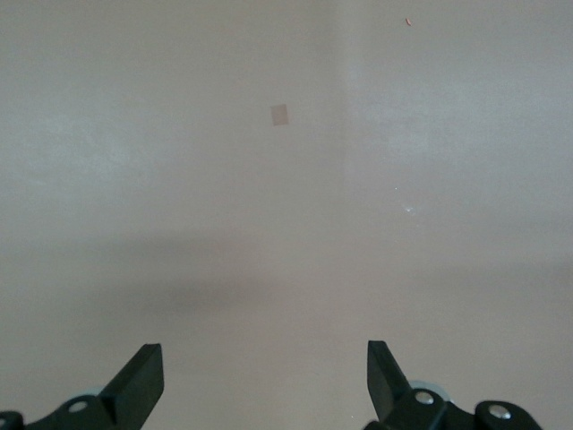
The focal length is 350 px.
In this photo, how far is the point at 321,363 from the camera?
57.4cm

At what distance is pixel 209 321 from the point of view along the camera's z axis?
56.7 cm

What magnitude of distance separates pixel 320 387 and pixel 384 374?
513 millimetres

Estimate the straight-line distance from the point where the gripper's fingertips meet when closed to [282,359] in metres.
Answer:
0.444

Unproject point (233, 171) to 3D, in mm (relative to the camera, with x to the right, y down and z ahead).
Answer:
(-86, -73, 533)

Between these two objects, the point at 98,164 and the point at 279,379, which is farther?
the point at 279,379

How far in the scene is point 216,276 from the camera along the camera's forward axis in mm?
556

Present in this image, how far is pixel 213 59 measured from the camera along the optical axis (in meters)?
0.511

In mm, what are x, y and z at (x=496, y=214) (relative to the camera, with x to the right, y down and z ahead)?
(322, -7, 536)

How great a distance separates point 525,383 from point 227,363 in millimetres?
496

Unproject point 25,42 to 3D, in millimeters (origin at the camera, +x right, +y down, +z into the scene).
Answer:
(-391, -261, 511)

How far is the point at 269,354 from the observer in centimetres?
57.3

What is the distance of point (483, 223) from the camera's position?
0.538 meters

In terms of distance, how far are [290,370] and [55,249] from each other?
431mm

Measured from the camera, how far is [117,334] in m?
0.572

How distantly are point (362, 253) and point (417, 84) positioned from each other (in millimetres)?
266

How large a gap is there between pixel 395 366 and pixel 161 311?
51.5cm

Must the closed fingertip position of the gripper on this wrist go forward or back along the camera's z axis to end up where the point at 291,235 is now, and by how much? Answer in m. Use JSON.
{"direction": "forward", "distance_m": 0.380}

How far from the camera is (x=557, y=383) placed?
1.875 ft

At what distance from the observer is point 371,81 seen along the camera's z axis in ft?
1.681

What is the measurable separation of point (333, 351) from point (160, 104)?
476 millimetres

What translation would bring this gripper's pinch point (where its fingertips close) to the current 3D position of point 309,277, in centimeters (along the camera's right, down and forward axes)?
(4.2, 3.1, 38.9)

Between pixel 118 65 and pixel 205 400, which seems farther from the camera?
pixel 205 400

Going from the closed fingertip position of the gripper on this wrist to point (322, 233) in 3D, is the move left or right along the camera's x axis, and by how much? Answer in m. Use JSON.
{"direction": "right", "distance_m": 0.063}

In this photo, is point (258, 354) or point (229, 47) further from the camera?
point (258, 354)
